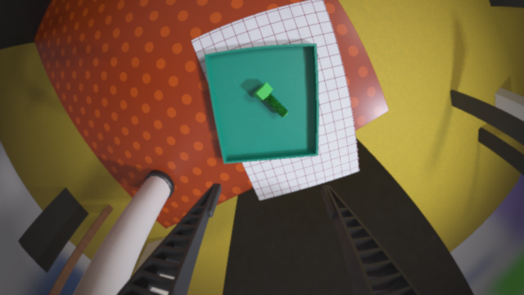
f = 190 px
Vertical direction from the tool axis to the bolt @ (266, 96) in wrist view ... up
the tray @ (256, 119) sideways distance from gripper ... 2.7 centimetres to the left
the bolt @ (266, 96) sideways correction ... 0.7 centimetres to the left
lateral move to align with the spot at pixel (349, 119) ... 18.2 centimetres to the right
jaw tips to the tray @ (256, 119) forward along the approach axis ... 29.4 centimetres
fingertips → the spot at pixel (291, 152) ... 32.3 centimetres
